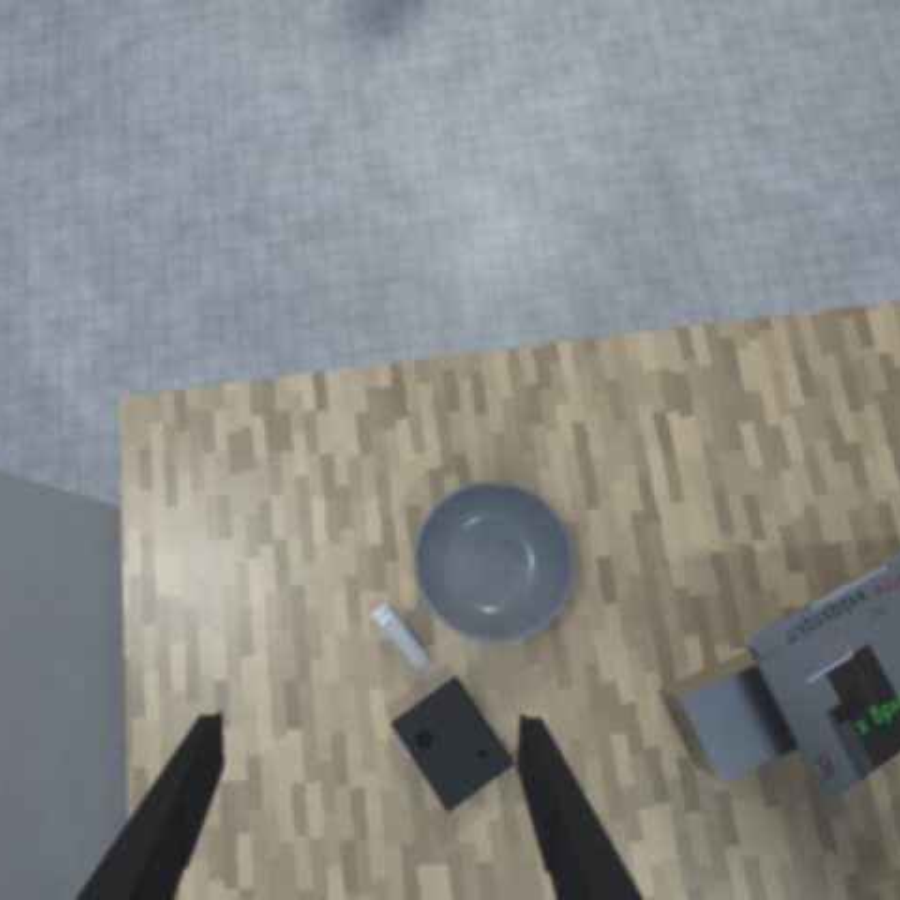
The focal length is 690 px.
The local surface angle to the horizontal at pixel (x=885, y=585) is 21 degrees.
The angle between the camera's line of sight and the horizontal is 77 degrees.
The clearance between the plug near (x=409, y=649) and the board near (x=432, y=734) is 2 cm.
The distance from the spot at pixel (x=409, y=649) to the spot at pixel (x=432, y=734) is 6 cm.
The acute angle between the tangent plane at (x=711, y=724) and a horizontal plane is 0 degrees.
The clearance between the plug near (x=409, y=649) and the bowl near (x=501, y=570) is 3 cm.
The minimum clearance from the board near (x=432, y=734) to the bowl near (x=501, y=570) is 3 cm.
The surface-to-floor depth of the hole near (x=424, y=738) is 1 cm.
